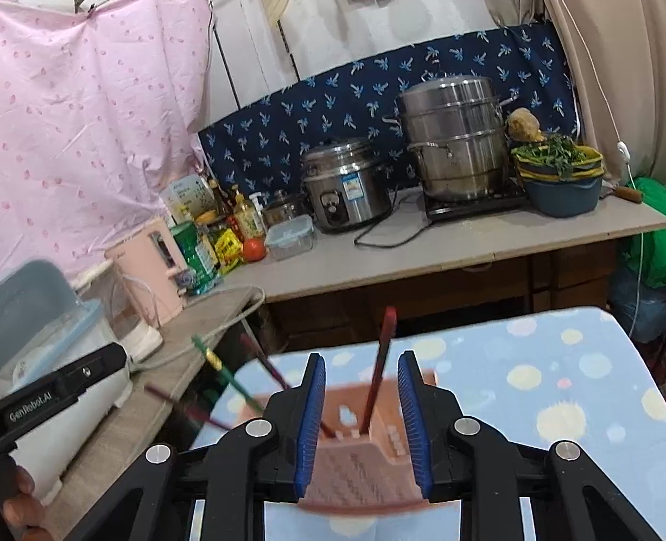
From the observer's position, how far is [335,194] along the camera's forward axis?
3.138 feet

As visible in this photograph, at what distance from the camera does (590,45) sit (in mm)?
641

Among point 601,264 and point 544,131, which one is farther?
point 544,131

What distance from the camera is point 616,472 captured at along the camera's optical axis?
7.75 inches

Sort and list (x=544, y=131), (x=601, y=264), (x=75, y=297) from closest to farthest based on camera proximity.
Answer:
(x=75, y=297) < (x=601, y=264) < (x=544, y=131)

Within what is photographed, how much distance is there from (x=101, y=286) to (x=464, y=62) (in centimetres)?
124.8

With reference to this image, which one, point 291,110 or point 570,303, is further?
point 291,110

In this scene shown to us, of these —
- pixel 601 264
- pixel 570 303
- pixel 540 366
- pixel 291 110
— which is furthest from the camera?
pixel 291 110

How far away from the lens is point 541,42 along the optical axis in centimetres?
78.2

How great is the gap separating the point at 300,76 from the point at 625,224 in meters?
1.207

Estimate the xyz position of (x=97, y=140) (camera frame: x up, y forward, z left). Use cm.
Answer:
(39.7, 78.2, 72.2)

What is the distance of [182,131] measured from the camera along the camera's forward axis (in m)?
1.120

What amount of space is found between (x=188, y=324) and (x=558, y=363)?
2.423ft

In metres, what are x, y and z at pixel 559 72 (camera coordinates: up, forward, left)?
(0.672, 0.784, -0.731)

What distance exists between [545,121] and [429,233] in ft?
1.969

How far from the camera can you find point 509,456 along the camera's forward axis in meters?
0.060

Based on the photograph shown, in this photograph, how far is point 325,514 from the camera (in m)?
0.301

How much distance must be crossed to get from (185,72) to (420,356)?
130.4cm

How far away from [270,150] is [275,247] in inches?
19.63

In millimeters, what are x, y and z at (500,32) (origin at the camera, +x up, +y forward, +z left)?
(833, 837, -554)

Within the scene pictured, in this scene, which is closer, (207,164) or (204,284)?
(204,284)

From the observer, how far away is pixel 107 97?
0.824m

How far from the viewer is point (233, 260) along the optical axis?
1.069m
